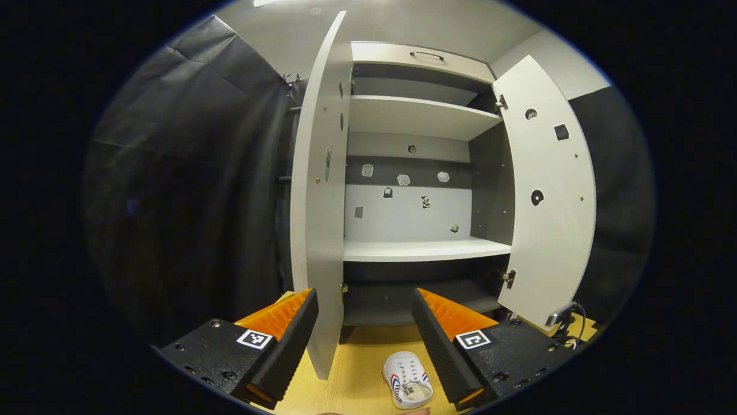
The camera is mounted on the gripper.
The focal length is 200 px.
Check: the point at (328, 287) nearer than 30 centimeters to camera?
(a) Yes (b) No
(a)
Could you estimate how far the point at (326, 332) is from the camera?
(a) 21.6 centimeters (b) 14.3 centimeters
(a)
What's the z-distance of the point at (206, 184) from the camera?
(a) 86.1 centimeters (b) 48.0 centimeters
(b)
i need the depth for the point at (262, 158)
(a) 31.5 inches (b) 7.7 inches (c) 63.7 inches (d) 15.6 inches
(a)
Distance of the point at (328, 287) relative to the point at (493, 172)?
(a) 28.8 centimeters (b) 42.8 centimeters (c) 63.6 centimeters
(c)
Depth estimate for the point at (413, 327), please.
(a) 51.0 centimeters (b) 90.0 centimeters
(a)
